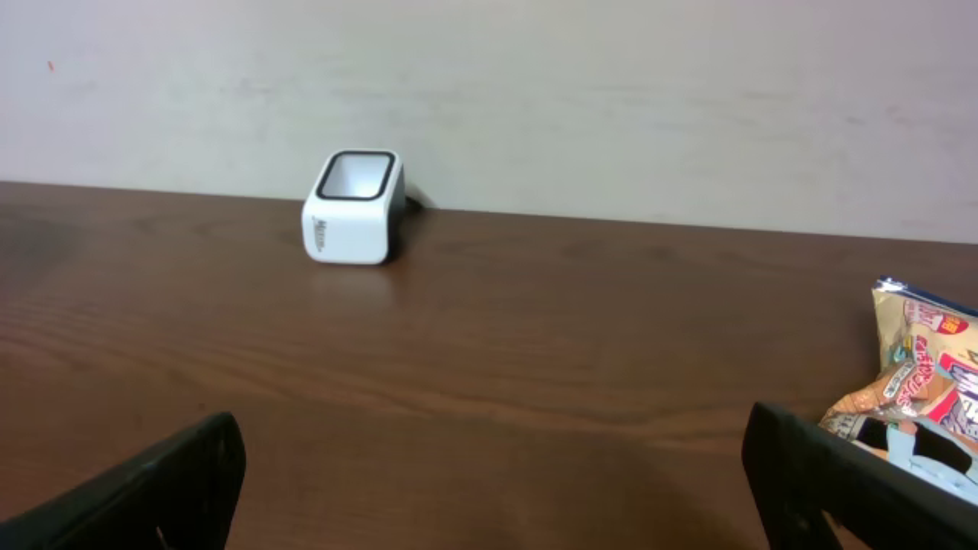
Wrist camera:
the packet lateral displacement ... right 23.7 centimeters
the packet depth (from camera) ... 27.6 centimeters
